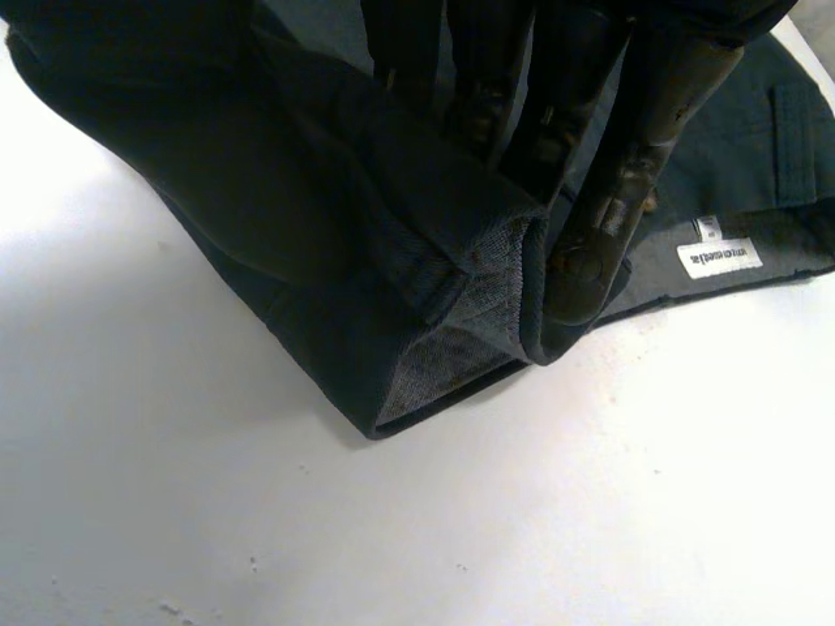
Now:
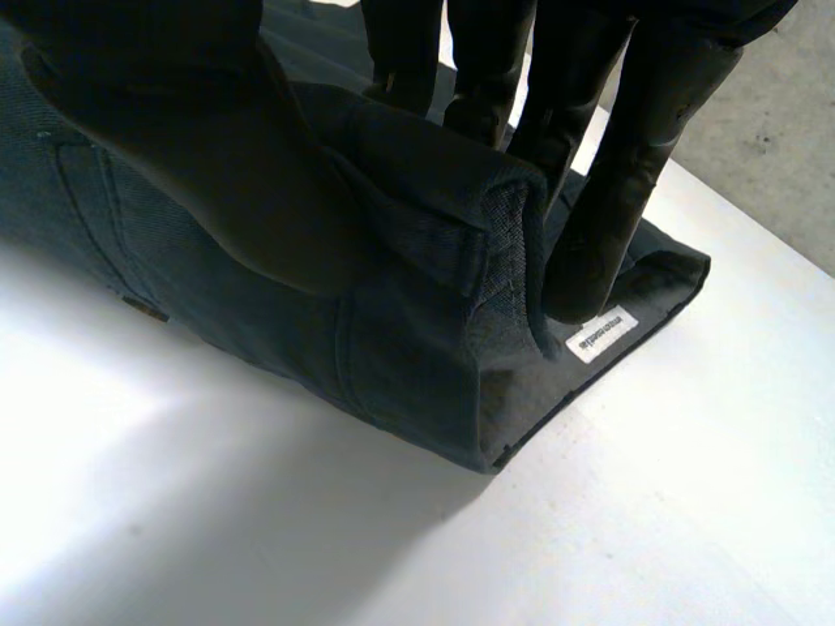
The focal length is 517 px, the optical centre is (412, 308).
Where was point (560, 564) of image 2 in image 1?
[603, 460]
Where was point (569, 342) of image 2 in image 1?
[681, 249]
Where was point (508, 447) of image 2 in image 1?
[584, 325]
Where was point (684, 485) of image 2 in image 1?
[758, 438]
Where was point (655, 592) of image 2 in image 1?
[692, 527]
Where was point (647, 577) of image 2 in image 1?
[690, 509]
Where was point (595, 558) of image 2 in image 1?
[641, 470]
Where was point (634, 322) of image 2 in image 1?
[758, 263]
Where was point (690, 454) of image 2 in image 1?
[775, 411]
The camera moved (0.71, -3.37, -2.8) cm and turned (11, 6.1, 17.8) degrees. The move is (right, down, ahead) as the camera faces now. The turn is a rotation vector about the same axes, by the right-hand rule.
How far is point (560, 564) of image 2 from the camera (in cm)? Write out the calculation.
In image 1: (603, 460)
Lens distortion: small
Without the rotation = (603, 460) rotated by (-11, -6.1, -17.8) degrees = (607, 504)
Parallax in y = 504 − 564 = -60 px
Pixels from centre = 504 − 308 = 196 px
Depth = (focal length × move down − pixels from centre × move ahead) / parallax = (517 × (-3.37) − 196 × (-2.8)) / (-60) = (-1742.29 − (-548.8)) / (-60) = -1193.49 / (-60) = 19.9 cm
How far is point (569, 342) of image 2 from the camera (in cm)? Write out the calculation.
In image 1: (681, 249)
Lens distortion: small
Without the rotation = (681, 249) rotated by (-11, -6.1, -17.8) degrees = (598, 281)
Parallax in y = 281 − 342 = -61 px
Pixels from centre = 281 − 308 = -27 px
Depth = (focal length × move down − pixels from centre × move ahead) / parallax = (517 × (-3.37) − (-27) × (-2.8)) / (-61) = (-1742.29 − 75.6) / (-61) = -1817.89 / (-61) = 29.8 cm
